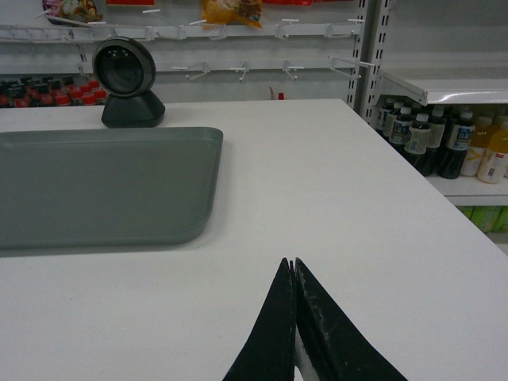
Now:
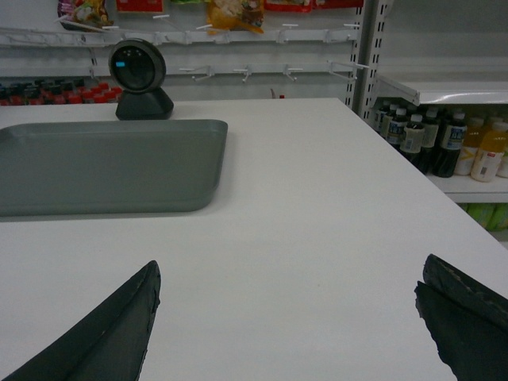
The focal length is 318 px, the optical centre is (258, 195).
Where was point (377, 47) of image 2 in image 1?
[381, 42]
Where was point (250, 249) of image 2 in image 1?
[249, 296]
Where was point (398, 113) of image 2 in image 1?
[402, 111]
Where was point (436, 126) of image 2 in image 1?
[442, 126]
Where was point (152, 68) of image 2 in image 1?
[140, 69]
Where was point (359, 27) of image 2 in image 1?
[363, 21]
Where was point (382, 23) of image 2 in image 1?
[386, 16]
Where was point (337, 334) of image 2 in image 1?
out of view
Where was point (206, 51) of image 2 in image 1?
[201, 46]
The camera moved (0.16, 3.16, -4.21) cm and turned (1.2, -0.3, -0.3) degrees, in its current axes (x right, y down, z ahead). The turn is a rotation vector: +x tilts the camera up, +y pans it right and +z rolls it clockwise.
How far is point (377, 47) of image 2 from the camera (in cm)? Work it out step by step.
Match in image 1: (381, 42)
Lens distortion: small
Corrected for the turn = (381, 42) rotated by (-1.2, 0.3, 0.3) degrees = (382, 50)
Shift in x = 382 - 377 = 5 px, too small to triangulate
Depth ≈ 108.9 cm
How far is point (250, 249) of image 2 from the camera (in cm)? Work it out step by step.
Match in image 1: (249, 296)
Lens distortion: small
Corrected for the turn = (249, 296) rotated by (-1.2, 0.3, 0.3) degrees = (250, 303)
Shift in y = 303 - 249 = 54 px
Pixels from centre = 303 - 195 = 108 px
Depth = (focal length · move down - pixels from centre · move ahead) / shift = (318 · 3.16 - 108 · (-4.21)) / 54 = (1004.88 - (-454.68)) / 54 = 1459.56 / 54 = 27.0 cm
